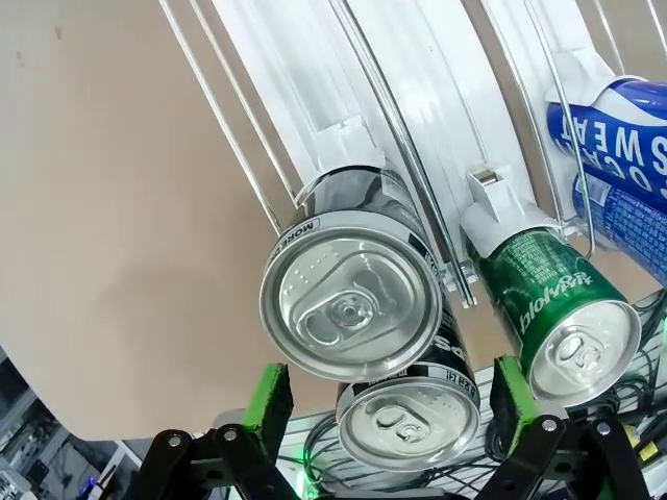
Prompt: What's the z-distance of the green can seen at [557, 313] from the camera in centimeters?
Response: 11.5

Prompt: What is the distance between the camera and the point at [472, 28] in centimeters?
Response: 18.7

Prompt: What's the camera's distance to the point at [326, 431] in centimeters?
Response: 51.6

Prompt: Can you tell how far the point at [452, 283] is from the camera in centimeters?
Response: 25.6

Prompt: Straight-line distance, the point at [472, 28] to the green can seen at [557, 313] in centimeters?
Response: 17.1

